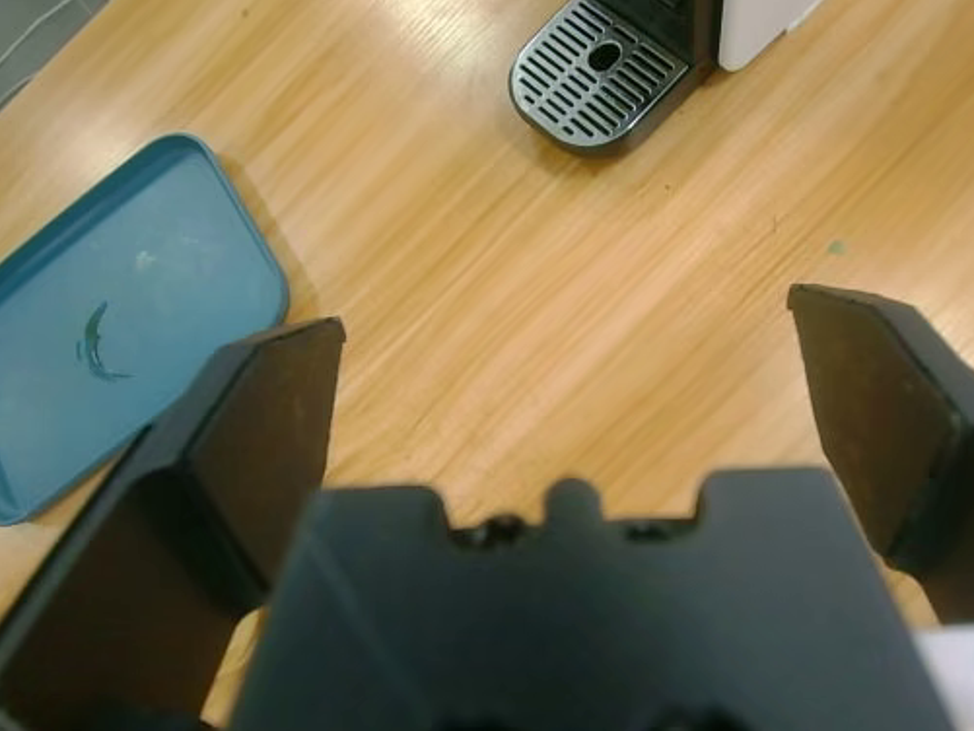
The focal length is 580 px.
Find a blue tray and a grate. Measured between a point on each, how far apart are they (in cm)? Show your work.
Blue tray: at (92, 327), depth ≈ 36.6 cm
Grate: at (588, 78), depth ≈ 31.3 cm
Offset across the image ≈ 34.1 cm
Depth offset = 36.6 - 31.3 = 5.3 cm
Distance = √(offset across the image² + depth offset²) = √(34.1² + 5.3²) = 34.5 cm
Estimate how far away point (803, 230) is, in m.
0.300
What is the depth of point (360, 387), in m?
0.326
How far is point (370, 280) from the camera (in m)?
0.339
